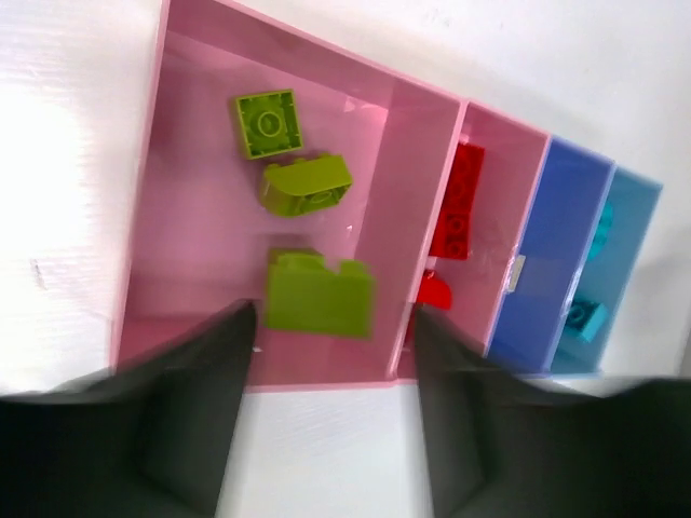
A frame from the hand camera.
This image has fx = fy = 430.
If a banner gradually covered the image from the bottom up, which of the curved lime brick @ (306, 183) or the large lime brick @ (319, 291) would be hidden first? Return JSON.
Answer: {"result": "the large lime brick"}
Suppose the lens is sharp at the distance of the square lime brick @ (267, 124). Is the large lime brick @ (319, 291) blurry from being behind the focus or in front of the focus? Return JSON.
Answer: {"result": "in front of the focus"}
